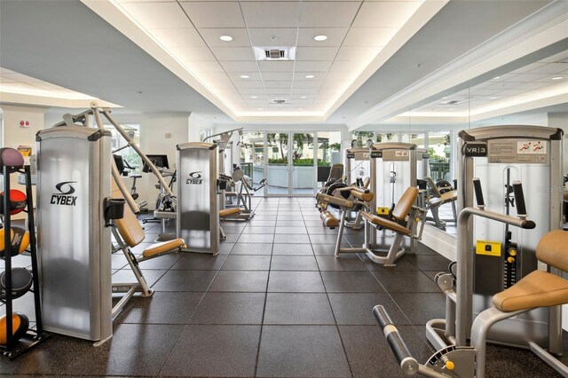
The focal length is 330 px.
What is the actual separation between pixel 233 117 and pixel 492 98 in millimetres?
7270

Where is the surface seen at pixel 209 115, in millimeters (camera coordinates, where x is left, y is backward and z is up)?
(2102, -9312, 2053)

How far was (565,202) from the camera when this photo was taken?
261cm

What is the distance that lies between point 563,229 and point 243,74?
5310 mm

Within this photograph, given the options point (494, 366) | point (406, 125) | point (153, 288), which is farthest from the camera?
point (406, 125)

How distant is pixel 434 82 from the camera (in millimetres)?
5293

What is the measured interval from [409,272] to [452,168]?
8.70 ft

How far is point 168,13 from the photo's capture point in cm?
368

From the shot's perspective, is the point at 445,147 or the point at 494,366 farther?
the point at 445,147

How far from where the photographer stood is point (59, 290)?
7.43 feet

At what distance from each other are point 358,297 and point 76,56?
14.3 ft

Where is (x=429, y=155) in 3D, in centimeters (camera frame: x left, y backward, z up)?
(-272, -618, 62)

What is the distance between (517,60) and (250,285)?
11.9 ft

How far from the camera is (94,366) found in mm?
1978

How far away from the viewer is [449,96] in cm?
531

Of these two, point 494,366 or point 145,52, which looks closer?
point 494,366

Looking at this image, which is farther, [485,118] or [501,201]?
[485,118]

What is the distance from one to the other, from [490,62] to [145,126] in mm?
8149

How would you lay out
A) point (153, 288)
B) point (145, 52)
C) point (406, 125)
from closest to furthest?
point (153, 288), point (145, 52), point (406, 125)

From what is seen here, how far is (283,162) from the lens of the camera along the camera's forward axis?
476 inches

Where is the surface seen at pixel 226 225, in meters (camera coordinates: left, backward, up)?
(1.14, -6.63, -0.73)

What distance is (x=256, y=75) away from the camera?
618 centimetres

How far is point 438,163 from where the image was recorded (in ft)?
20.2
